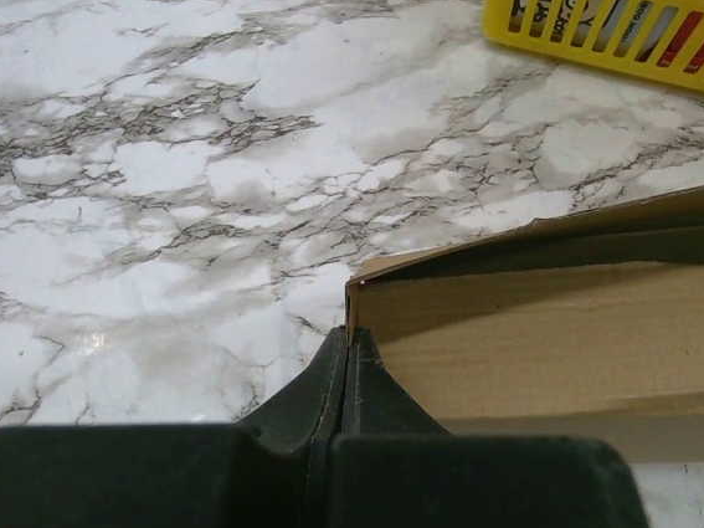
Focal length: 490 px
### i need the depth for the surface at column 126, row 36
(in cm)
The camera is 35.6 centimeters from the surface at column 126, row 36.

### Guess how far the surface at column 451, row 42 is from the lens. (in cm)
Close to 35.4 centimeters.

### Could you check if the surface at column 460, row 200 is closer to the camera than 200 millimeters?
No

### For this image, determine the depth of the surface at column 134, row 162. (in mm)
About 302 millimeters.

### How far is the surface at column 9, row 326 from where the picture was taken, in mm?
Maybe 252 millimeters.

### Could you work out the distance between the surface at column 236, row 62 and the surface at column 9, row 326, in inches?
Best guess: 8.5 inches.

